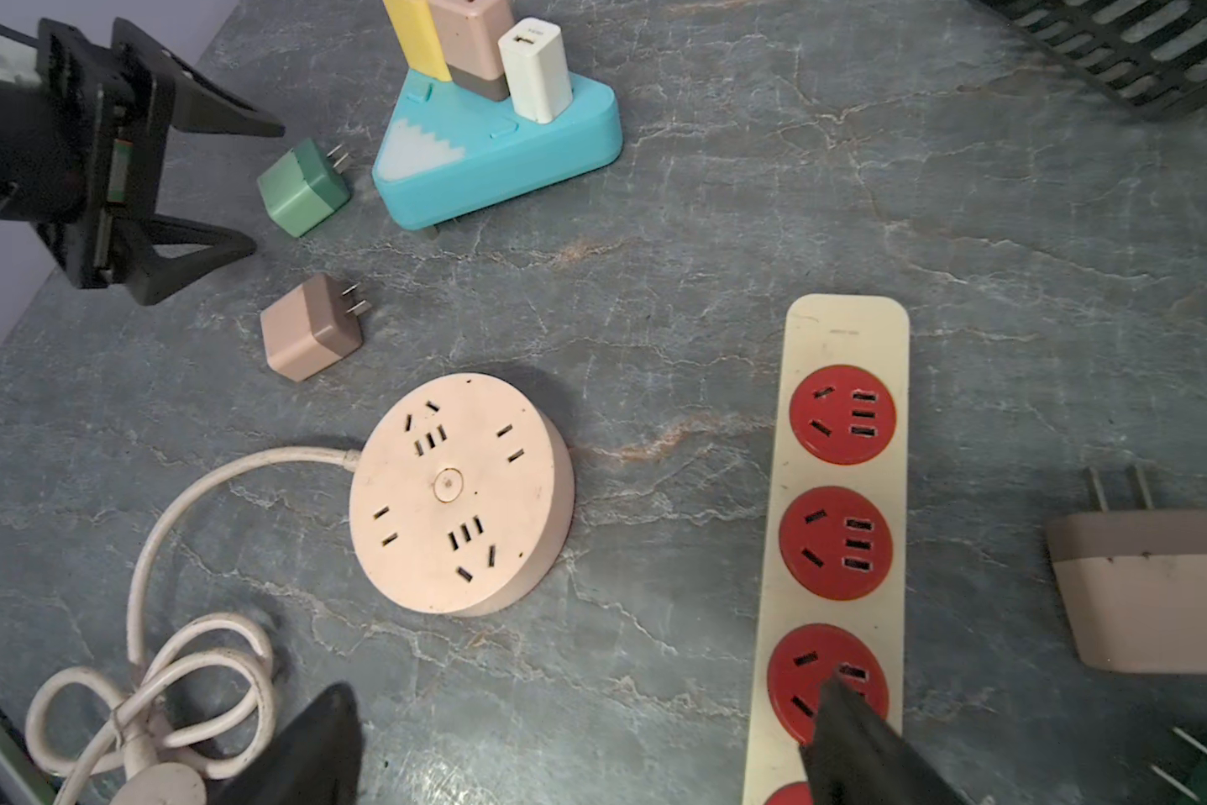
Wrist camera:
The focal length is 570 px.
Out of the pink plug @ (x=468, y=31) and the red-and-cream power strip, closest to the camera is the red-and-cream power strip.
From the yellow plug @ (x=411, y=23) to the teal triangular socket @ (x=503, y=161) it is 3.5 in.
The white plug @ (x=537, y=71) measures 1.2 in across.
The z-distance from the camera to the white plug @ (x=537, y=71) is 10.7 in.
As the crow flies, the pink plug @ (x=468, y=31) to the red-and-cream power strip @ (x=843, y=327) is 8.7 in.
